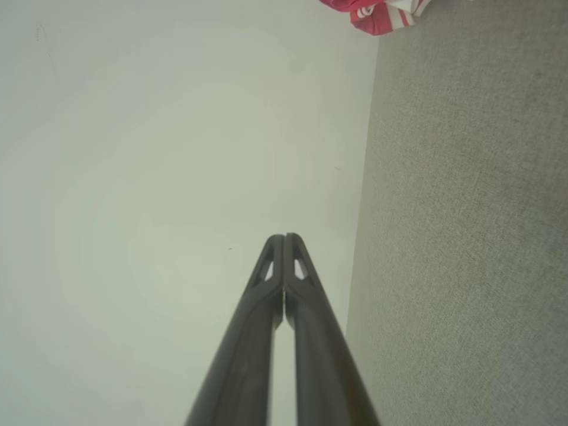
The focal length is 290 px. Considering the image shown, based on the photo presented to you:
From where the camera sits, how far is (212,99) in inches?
20.92

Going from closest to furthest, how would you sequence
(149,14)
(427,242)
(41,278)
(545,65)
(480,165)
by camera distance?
(545,65), (480,165), (427,242), (149,14), (41,278)

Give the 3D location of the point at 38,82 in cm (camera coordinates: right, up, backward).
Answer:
(-40.2, 21.4, -49.2)

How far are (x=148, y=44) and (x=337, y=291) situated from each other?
23.84 inches

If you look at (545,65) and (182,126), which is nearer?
(545,65)

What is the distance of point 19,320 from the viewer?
0.646 m

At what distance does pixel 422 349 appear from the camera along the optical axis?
0.817 ft

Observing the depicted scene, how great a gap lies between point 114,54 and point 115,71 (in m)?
0.024

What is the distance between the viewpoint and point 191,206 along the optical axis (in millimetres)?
588

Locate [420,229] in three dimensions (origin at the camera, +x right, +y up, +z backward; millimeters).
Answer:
(125, -15, -259)

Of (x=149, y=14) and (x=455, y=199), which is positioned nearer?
(x=455, y=199)

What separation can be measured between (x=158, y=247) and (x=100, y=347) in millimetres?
320

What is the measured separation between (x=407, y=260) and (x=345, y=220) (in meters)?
0.327

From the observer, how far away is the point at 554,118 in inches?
5.15

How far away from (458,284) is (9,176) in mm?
731

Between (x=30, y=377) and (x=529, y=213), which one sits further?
(x=30, y=377)

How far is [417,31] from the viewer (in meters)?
0.277

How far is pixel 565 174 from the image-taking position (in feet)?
0.409

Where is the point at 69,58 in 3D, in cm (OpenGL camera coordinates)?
(-34.3, 24.7, -48.2)

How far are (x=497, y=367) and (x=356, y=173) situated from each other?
1.476ft

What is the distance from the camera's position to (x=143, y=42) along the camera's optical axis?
49.0cm

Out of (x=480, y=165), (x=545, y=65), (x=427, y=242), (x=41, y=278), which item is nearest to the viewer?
(x=545, y=65)

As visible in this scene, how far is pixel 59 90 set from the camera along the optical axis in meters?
0.497
